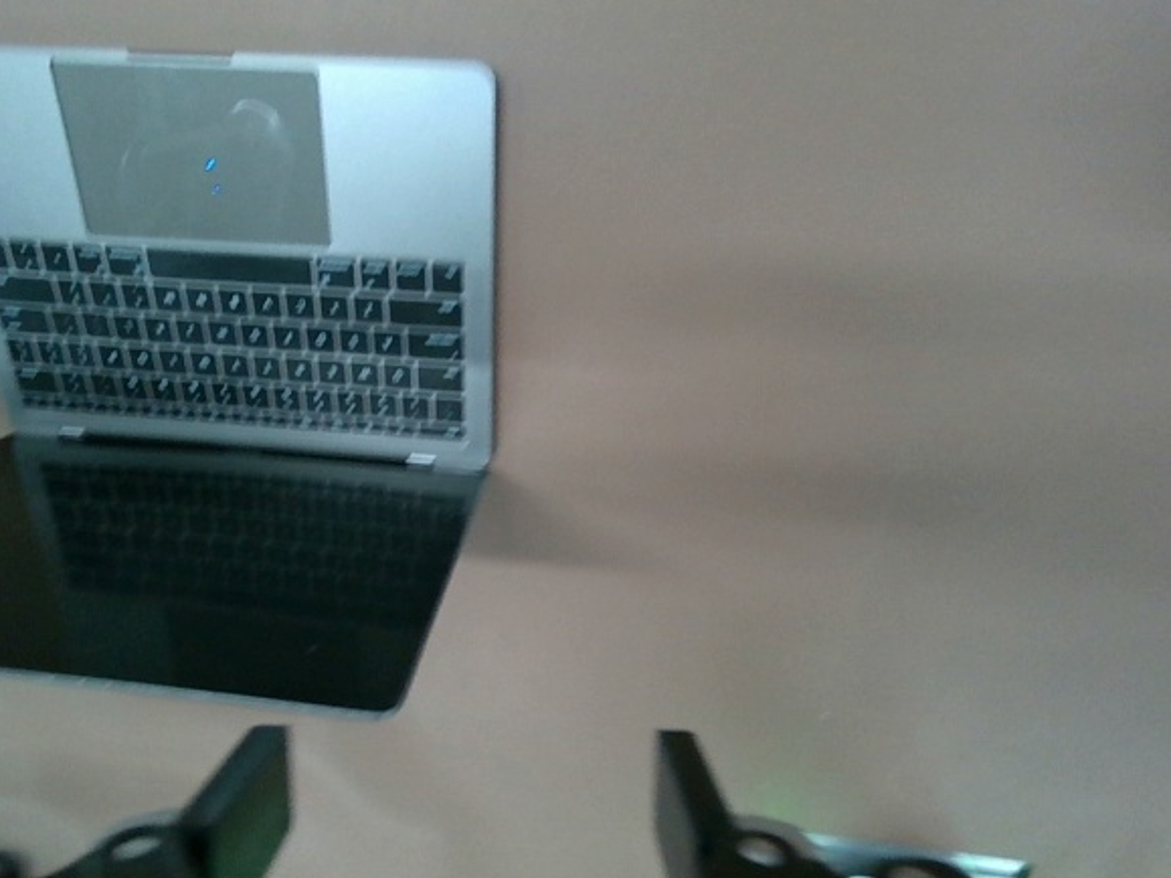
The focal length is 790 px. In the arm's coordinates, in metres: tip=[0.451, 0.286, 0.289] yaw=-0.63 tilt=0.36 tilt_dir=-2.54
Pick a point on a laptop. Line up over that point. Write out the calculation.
Laptop: pixel (241, 290)
Spot straight below the gripper: (570, 344)
Error right in the image ≈ -0.179 m
Error up in the image ≈ 0.029 m
Image right, in the arm's axes = (cos(yaw), sin(yaw)) = (cos(-0.63), sin(-0.63)) = (0.808, -0.589)
Image up, in the arm's axes = (-sin(yaw), cos(yaw)) = (0.589, 0.808)
Move = error right · image right + error up · image up = -0.179 · (0.808, -0.589) + 0.029 · (0.589, 0.808) = (-0.128, 0.129) m
New position = tip + move = (0.451, 0.286) + (-0.128, 0.129) = (0.323, 0.415) m
Length of the move = √((-0.128)² + 0.129²) = 0.182 m
Lined up before the move (within 0.02 m)? 0.182 ≥ 0.02, so no
